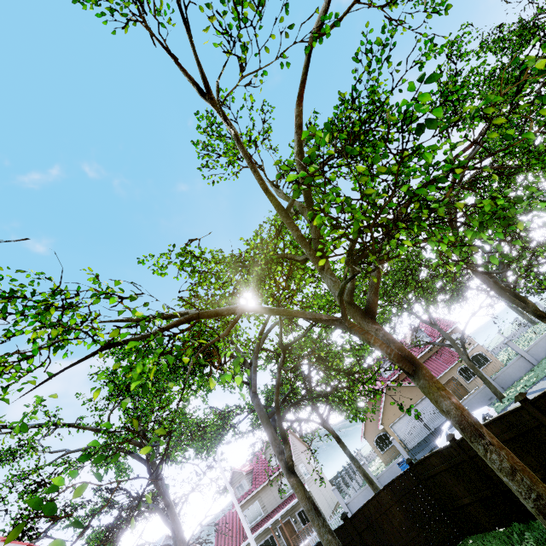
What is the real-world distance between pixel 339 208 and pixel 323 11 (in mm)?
6815

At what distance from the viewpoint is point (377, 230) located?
550cm

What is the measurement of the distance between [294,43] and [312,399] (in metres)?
13.0

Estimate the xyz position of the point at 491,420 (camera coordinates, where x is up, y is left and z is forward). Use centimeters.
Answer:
(-436, -649, 809)

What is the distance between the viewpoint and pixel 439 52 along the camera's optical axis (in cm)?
765

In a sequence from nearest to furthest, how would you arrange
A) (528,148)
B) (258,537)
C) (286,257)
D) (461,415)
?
(461,415) → (286,257) → (528,148) → (258,537)

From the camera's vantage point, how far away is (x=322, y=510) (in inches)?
1075

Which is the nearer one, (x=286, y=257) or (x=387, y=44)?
(x=387, y=44)

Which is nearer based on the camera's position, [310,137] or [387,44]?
[310,137]

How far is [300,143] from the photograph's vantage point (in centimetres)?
806

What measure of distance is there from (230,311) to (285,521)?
3290cm

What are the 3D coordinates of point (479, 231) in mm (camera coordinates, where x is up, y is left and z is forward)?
(588, -2942, 3883)

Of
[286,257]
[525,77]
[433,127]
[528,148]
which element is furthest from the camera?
[528,148]

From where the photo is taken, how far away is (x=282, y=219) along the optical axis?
7992 millimetres

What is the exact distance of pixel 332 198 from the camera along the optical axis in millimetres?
3141

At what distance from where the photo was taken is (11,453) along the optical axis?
25188 mm

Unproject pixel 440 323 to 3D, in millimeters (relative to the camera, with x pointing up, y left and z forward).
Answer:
(-6845, -22605, 36812)

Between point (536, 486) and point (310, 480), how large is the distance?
3171 cm

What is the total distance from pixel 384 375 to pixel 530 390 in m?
17.7

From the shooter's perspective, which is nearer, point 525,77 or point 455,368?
point 525,77

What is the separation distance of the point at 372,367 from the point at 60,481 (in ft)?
42.0

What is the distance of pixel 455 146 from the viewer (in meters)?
3.49

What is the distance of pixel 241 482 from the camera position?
1206 inches
